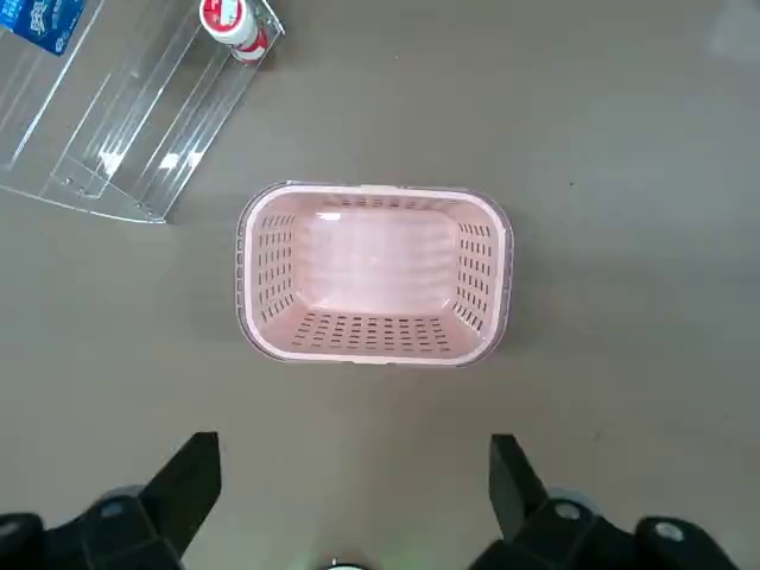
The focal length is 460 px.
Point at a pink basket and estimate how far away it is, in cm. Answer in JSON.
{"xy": [375, 254], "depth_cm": 66.9}
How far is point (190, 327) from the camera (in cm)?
69.0
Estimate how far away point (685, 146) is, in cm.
65.2
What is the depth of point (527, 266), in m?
0.680
